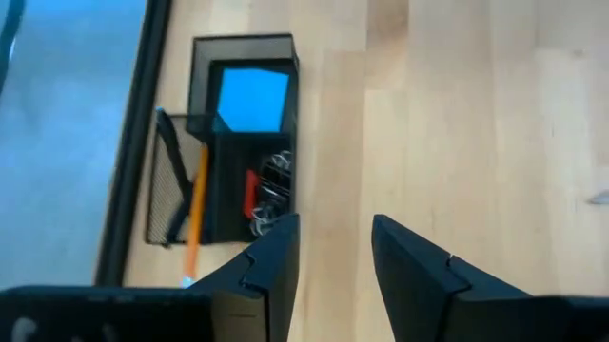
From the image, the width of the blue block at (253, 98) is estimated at 7.1 cm.
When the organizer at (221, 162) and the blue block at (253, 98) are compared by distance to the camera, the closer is the organizer.
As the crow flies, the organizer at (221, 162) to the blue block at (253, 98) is 9.5 cm.
